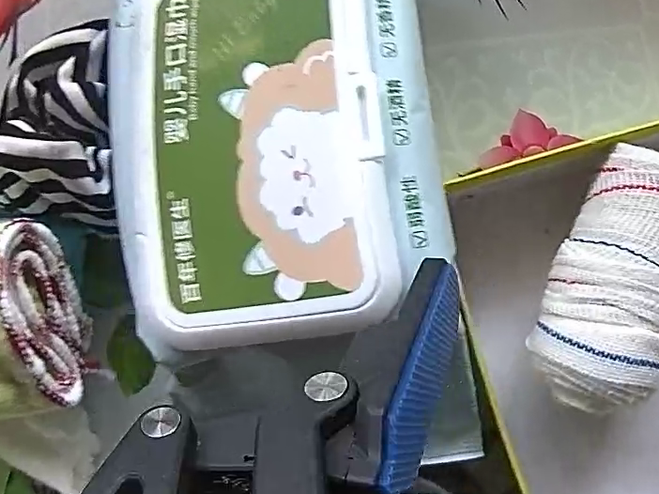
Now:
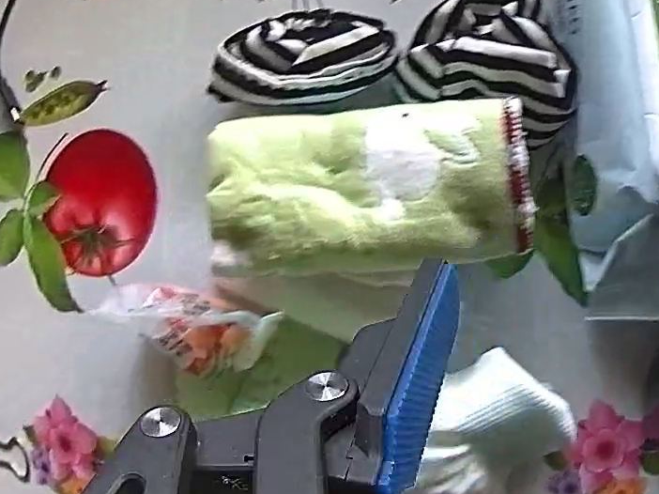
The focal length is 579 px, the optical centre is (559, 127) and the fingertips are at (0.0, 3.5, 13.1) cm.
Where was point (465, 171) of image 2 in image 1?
out of view
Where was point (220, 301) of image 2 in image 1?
out of view
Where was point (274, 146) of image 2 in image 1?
out of view
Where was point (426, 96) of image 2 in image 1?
out of view
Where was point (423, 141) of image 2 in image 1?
out of view
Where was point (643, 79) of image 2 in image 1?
[135, 177]
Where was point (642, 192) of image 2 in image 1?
[149, 346]
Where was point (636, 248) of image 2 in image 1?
[190, 401]
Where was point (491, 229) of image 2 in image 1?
[22, 386]
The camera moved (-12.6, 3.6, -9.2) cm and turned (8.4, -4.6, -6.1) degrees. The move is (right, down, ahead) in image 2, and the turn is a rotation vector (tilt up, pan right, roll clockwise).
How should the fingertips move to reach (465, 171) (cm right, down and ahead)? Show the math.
In image 1: out of view, so can't triangulate
Estimated depth ≈ 18.3 cm
Right of the camera = (x − centre x) × depth / focal length = (465 − 559) × 18.3 / 579 = -3.0 cm
Down from the camera = (y − centre y) × depth / focal length = (171 − 127) × 18.3 / 579 = 1.4 cm
From the fingertips = (right, down, depth) − fingertips = (-3.0, 1.4, 18.3) − (0.0, 3.5, 13.1) = (-3.0, -2.1, 5.2) cm
Between the fingers? no
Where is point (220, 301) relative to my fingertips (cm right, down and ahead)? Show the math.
In image 1: out of view, so can't triangulate
Estimated depth ≈ 17.0 cm
Right of the camera ≈ -11.8 cm
Down from the camera ≈ 6.1 cm
From the fingertips = (right, down, depth) − fingertips = (-11.8, 6.1, 17.0) − (0.0, 3.5, 13.1) = (-11.8, 2.6, 3.9) cm
Between the fingers? no
